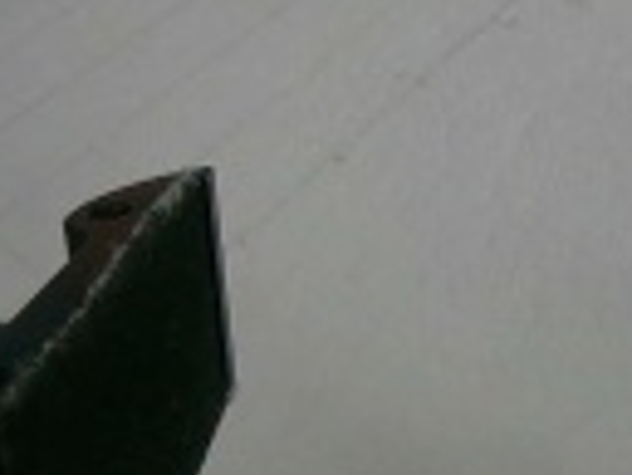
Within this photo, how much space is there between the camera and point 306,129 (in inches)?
7.85

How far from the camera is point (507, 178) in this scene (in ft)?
0.60

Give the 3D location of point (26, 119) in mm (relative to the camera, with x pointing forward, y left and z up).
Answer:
(214, 54, 23)

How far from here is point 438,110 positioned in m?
0.20

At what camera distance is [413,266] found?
0.17 m

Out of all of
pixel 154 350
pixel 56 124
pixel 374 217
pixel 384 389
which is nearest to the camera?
pixel 154 350

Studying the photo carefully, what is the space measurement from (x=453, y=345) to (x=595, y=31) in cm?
7.9

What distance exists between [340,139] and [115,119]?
1.74 inches

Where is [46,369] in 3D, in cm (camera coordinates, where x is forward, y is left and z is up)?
(7.4, 1.7, -0.9)

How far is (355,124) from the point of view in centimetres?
19.8

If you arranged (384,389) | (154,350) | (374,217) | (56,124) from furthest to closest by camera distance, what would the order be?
1. (56,124)
2. (374,217)
3. (384,389)
4. (154,350)

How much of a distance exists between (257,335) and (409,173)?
1.58 inches

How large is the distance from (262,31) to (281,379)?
3.36 inches

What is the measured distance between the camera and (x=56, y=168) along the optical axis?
0.667 feet

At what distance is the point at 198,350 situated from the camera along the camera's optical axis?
0.326 ft

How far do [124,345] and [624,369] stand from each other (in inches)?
3.57

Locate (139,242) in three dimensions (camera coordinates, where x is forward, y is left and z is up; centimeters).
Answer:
(8.9, 1.4, 0.0)

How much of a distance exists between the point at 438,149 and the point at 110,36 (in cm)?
7.9

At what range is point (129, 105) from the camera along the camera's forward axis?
21.2 centimetres

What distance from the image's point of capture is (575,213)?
0.17m

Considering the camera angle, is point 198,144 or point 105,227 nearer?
point 105,227

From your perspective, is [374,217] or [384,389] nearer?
[384,389]

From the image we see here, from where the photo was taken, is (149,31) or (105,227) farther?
(149,31)
